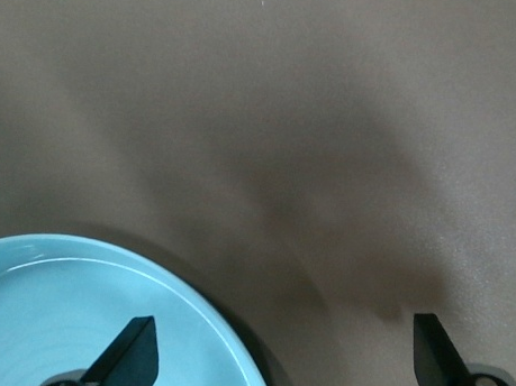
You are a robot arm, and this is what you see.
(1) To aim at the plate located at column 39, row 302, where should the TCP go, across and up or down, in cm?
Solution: Translate 10.1 cm left and 0.2 cm up.
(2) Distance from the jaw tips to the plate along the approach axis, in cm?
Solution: Approximately 1.3 cm.
